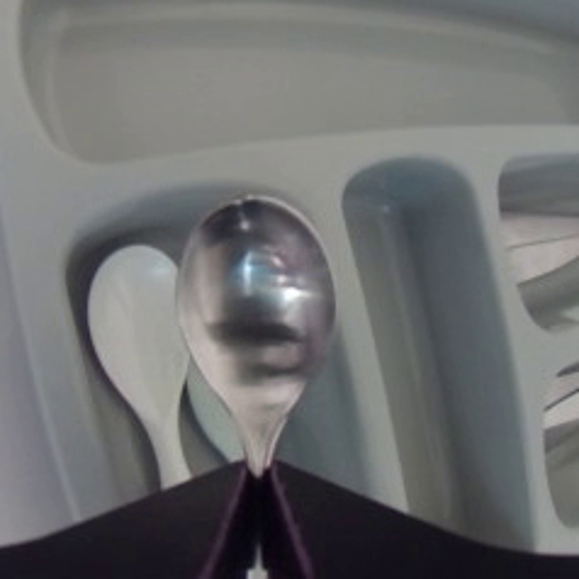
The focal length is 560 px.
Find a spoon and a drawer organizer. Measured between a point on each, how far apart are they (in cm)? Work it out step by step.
Spoon: at (256, 290), depth: about 9.3 cm
Drawer organizer: at (392, 74), depth: about 19.0 cm
Gap in the image plane: about 10.2 cm
Depth gap = 19.0 - 9.3 = 9.7 cm
Total distance = sqrt(gap in the image plane^2 + depth gap^2) = sqrt(10.2^2 + 9.7^2) = 14.1 cm
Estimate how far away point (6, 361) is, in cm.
13.5
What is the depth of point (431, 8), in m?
0.197
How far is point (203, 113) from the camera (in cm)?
16.0
